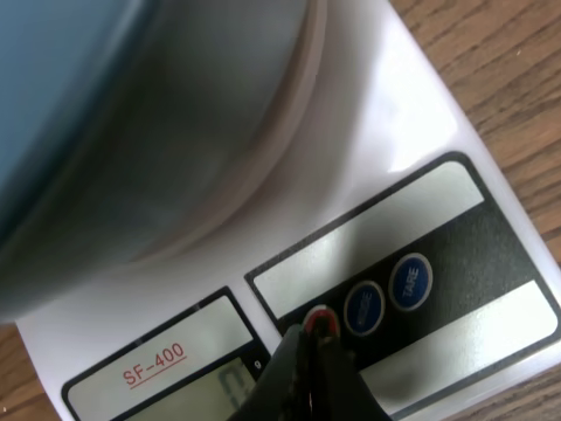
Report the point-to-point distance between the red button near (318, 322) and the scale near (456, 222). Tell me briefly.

Estimated: 45 mm.

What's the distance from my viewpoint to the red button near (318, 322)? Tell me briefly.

Roughly 104 mm.

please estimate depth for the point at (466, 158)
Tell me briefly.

Roughly 92 mm.

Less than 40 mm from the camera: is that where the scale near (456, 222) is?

nope

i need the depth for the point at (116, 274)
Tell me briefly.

Maybe 118 mm.

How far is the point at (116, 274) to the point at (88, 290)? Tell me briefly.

Around 12 mm, point to point.

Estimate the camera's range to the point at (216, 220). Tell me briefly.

I'd say 106 mm.

